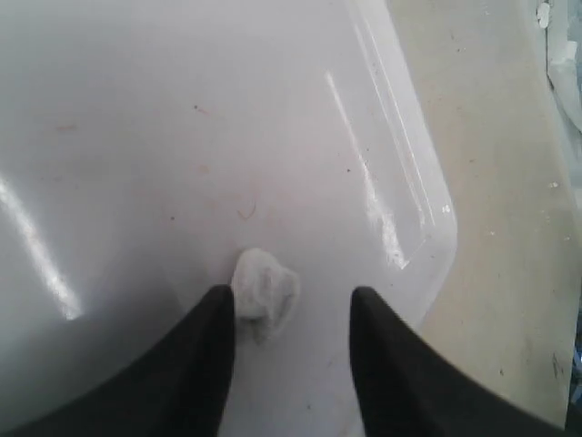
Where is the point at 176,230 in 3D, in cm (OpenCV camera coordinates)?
(-3.2, 0.9, 12.8)

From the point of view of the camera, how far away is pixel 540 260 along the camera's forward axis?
0.473m

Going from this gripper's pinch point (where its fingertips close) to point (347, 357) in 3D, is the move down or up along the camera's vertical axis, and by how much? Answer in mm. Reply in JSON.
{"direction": "down", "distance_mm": 32}

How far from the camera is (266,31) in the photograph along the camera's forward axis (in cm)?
17.6

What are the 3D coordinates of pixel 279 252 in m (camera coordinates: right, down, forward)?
(-0.004, 0.020, 0.160)

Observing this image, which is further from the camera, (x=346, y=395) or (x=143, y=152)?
(x=346, y=395)

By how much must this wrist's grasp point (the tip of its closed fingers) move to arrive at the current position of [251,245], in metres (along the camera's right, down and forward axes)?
(-0.015, -0.016, 0.030)

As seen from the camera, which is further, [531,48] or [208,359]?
[531,48]

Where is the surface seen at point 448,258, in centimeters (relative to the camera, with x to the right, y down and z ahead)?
(9.4, 3.6, 26.8)

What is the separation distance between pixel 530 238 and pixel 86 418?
476 millimetres

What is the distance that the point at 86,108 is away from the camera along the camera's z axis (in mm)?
114

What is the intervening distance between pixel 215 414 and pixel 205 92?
9.5 centimetres

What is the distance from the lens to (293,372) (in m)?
0.155

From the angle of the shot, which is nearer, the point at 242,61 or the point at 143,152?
the point at 143,152

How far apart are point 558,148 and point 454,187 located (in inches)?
17.98

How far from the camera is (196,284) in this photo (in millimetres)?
130

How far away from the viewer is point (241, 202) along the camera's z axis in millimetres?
150

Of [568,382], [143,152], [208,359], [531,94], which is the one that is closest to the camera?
[208,359]

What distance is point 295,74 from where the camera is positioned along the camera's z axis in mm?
186

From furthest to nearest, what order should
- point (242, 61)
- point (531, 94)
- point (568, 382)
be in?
point (531, 94) > point (568, 382) > point (242, 61)

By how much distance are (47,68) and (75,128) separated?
1.5 centimetres

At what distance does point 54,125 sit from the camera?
0.107 m

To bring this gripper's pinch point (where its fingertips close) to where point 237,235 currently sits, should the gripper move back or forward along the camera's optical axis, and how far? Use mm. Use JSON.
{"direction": "forward", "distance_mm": 26}

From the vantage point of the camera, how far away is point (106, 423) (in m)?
0.060

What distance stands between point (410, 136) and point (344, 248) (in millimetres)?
102

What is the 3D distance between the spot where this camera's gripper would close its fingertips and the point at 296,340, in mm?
43

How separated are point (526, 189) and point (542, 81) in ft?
0.806
